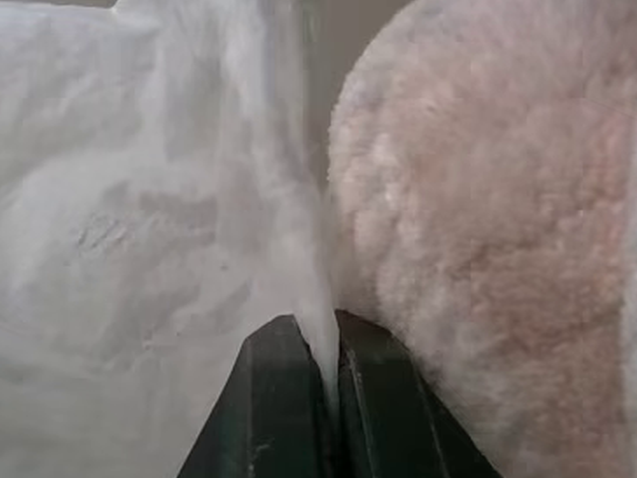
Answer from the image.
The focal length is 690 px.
Determine whether point [552, 433] is positioned at a distance of less than 200 millimeters from the camera. Write 1 for yes and 0 for no. Answer: 1
Where along the depth axis is point [210, 279], counting from the camera? Tell me briefly. Answer: 118 millimeters, roughly.
How far apart are point [490, 111] and the towel seen at [510, 223] in real space, point to point? Tell me briefly. Answer: Estimated: 15 millimeters.
Taking 200 millimeters as the threshold, is point [436, 105] beyond it from the camera? Write 1 for yes and 0 for no. Answer: 0
Q: distance between point [436, 105] and point [210, 279]? Answer in a sentence. Answer: I get 49 millimeters.
Which has the larger distance to the camera, point [174, 312] or the towel seen at [510, 223]? Tell me briefly. Answer: Point [174, 312], I'd say.
Next, the distance between point [258, 368] and point [174, 312]. Answer in a sentence. Answer: It comes to 46 millimeters.
